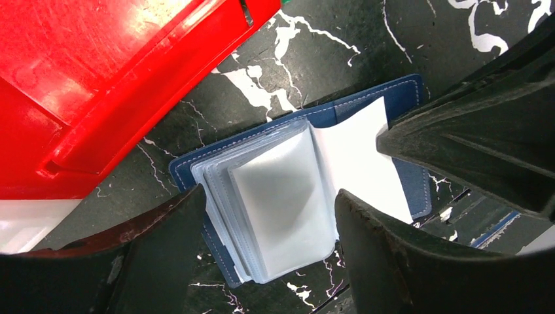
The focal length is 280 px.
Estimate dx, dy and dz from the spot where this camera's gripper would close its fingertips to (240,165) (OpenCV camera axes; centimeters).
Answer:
(-1.4, -1.4, 0.1)

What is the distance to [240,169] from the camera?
150 millimetres

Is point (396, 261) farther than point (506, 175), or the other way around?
point (506, 175)

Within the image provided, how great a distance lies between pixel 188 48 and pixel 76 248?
2.92 inches

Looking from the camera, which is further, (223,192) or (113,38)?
(223,192)

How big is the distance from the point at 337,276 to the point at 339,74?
159 mm

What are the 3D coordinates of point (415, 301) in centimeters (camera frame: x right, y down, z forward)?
(3.3, 3.3, 6.5)

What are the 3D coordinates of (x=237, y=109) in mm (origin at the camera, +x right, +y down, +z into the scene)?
(-19, -28, 159)

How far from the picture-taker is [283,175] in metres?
0.158

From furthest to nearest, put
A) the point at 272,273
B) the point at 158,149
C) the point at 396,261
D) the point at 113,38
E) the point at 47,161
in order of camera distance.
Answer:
the point at 272,273
the point at 158,149
the point at 113,38
the point at 47,161
the point at 396,261

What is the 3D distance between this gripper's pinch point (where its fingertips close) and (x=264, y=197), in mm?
10

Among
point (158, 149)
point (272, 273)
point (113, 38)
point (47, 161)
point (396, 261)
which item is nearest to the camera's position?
point (396, 261)

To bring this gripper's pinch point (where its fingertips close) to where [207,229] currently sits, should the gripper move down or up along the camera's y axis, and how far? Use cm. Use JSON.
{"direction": "down", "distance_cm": 2.5}

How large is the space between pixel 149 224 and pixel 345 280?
19.3 cm

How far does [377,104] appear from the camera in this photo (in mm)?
163

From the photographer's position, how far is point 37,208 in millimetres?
107

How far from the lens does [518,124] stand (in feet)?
0.382

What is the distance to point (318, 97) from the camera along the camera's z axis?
0.170 metres

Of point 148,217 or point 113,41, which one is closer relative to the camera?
point 148,217

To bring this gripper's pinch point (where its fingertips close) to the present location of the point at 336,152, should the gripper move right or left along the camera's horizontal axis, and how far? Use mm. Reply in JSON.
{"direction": "right", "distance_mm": 39}

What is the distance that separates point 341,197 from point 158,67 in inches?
3.77

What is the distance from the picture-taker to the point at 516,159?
0.389ft

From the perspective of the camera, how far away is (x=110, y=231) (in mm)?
87

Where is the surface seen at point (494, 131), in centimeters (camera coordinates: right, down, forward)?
(9.8, -1.3, 12.3)

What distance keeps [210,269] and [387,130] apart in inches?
5.74

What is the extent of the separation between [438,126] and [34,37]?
188 millimetres

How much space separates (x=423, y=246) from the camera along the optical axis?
0.244 ft
